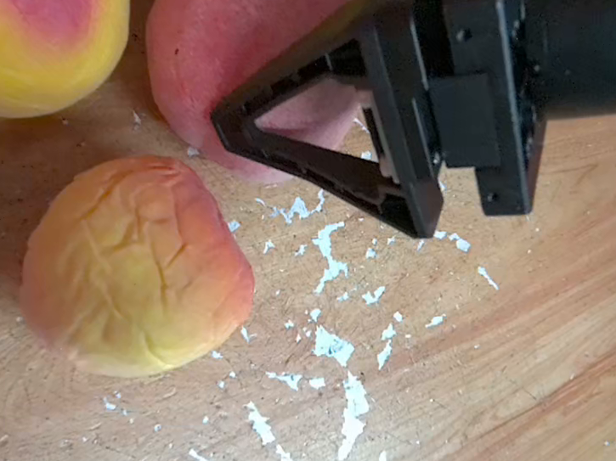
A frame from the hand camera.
### From the point of view of a person staring straight into this camera, is the yellow-orange peach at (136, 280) toward their left or right?
Right

### To move the yellow-orange peach farther from the frame's centre, would a right or left pan of the camera help?
Right

